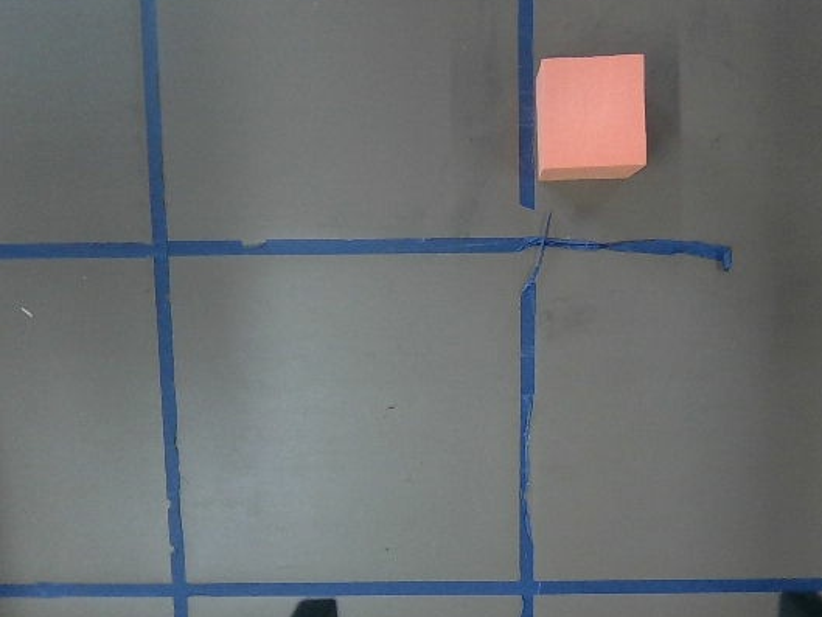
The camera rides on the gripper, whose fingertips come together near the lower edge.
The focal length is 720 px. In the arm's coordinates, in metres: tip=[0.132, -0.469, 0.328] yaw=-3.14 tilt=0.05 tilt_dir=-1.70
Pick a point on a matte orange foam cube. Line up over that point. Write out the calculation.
Matte orange foam cube: at (588, 97)
Where the gripper would land: (519, 411)
Error right in the picture ~ 0.040 m
Error up in the picture ~ 0.188 m
Picture right, in the arm's axes = (cos(yaw), sin(yaw)) = (cos(-3.14), sin(-3.14)) = (-1.000, -0.002)
Picture up, in the arm's axes = (-sin(yaw), cos(yaw)) = (0.002, -1.000)
Move = error right * picture right + error up * picture up = 0.040 * (-1.000, -0.002) + 0.188 * (0.002, -1.000) = (-0.040, -0.188) m
Target = tip + move = (0.132, -0.469) + (-0.040, -0.188) = (0.092, -0.657) m
Length of the move = sqrt((-0.040)**2 + (-0.188)**2) = 0.192 m
Already lined up (within 0.02 m)? 0.192 >= 0.02, so no
